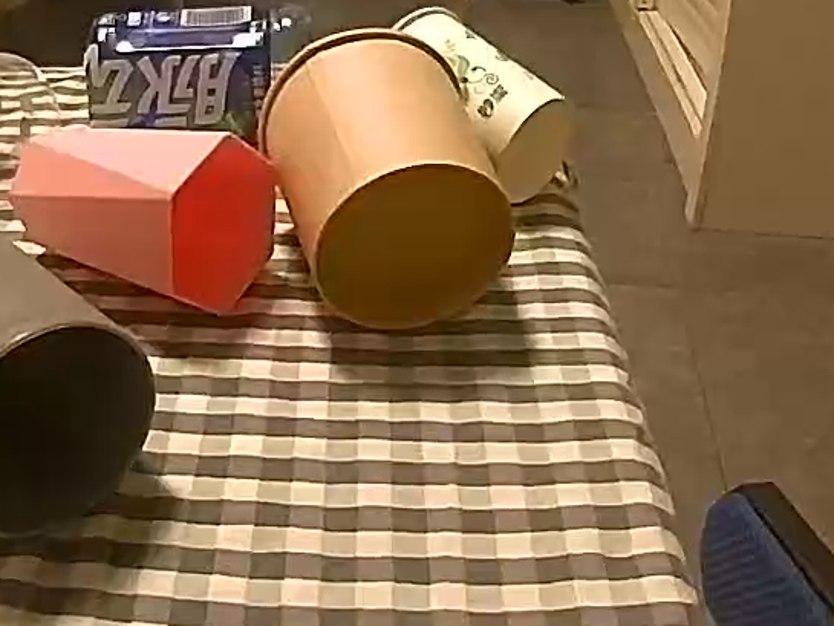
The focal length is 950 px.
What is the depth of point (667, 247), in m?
1.319
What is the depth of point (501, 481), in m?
0.278
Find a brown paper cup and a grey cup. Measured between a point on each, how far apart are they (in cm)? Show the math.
Brown paper cup: at (369, 138), depth ≈ 32.0 cm
Grey cup: at (20, 421), depth ≈ 29.1 cm
Offset across the image ≈ 14.7 cm
Depth offset = 32.0 - 29.1 = 2.9 cm
Total distance = √(offset across the image² + depth offset²) = √(14.7² + 2.9²) = 15.0 cm
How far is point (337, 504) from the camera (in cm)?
27.2
